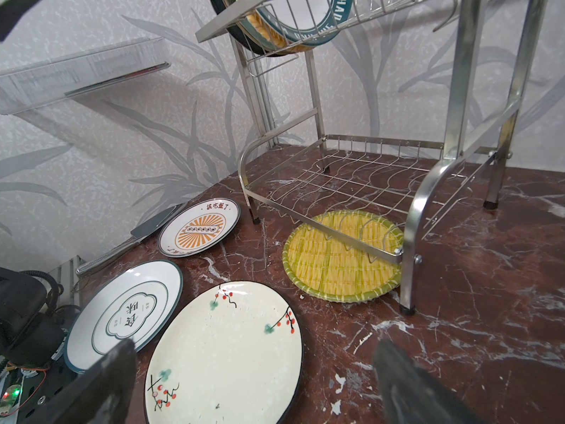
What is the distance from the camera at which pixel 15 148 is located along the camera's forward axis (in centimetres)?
46.6

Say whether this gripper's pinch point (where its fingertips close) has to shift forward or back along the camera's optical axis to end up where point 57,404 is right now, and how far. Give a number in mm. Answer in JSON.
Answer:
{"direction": "back", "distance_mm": 37}

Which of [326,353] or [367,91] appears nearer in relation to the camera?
[326,353]

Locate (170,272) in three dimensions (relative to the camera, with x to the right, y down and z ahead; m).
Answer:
(-0.211, 0.106, 0.422)

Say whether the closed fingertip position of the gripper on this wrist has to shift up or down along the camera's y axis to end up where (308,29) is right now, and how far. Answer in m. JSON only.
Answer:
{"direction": "up", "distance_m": 0.284}

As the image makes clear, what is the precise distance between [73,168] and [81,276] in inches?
10.41

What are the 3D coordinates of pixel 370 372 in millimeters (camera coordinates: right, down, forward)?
(89, 156, 259)

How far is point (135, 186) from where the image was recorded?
25.69 inches

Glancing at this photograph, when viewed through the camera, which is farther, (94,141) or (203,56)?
(203,56)

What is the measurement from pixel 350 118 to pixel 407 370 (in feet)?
2.230

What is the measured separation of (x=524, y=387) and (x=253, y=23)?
0.444 m

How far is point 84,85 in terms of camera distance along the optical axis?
0.467 meters

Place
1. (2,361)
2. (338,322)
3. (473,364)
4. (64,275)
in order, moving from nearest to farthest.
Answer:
(473,364) → (338,322) → (2,361) → (64,275)

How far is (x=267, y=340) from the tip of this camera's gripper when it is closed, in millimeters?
227

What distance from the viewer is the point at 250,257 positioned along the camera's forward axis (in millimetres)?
435

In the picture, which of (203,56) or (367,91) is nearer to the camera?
(367,91)

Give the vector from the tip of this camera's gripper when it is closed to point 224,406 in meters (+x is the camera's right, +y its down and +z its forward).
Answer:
(-0.049, 0.144, 0.154)

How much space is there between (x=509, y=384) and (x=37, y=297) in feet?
1.855

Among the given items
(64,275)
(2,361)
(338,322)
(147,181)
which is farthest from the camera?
(147,181)

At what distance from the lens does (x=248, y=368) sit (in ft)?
0.902

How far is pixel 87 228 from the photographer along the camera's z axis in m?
0.596

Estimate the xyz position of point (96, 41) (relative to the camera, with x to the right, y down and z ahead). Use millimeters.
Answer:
(-443, -381, 517)

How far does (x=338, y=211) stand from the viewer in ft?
1.462

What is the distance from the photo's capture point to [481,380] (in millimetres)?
241

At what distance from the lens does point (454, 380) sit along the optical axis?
0.244 meters

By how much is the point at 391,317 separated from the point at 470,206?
24.1 centimetres

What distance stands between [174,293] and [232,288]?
0.108 meters
